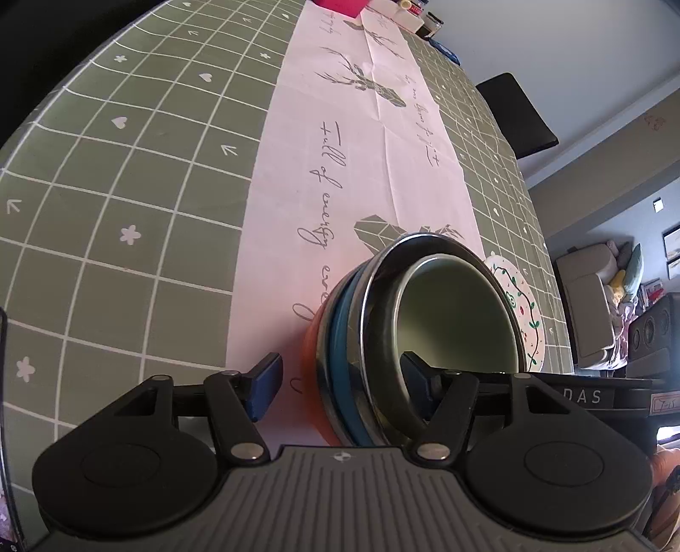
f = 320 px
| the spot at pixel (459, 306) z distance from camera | 6.8 in |
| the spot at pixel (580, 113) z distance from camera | 39.9 in |
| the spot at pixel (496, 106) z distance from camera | 31.1 in |
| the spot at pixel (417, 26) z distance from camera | 29.4 in |
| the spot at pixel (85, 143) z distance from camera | 6.3 in |
